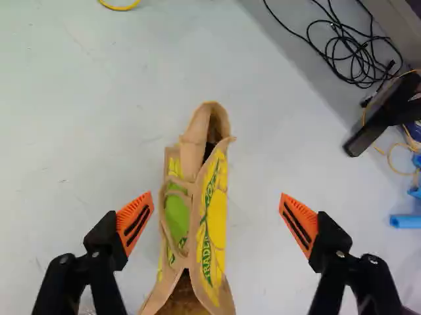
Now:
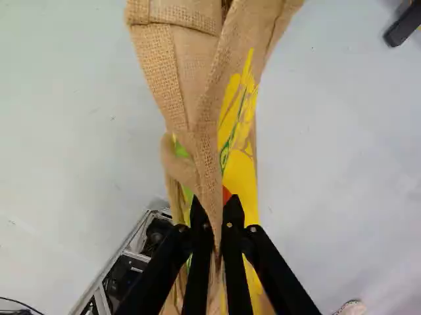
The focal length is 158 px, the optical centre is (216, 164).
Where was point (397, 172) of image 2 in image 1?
hidden
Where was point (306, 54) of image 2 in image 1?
[278, 152]
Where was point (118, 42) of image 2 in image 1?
[97, 108]
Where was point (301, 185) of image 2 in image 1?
[273, 286]
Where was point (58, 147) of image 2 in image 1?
out of view
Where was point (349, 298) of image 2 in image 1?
out of view
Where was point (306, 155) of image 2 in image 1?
[278, 250]
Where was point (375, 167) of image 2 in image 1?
hidden
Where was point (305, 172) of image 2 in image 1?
[277, 271]
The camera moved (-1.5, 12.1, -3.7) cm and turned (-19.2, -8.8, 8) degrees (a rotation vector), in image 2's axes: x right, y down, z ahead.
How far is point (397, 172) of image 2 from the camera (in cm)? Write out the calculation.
Match in image 1: hidden, so can't triangulate
Estimated depth ≈ 70.6 cm
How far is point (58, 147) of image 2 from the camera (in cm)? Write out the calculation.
Match in image 1: out of view, so can't triangulate
Estimated depth ≈ 67.1 cm
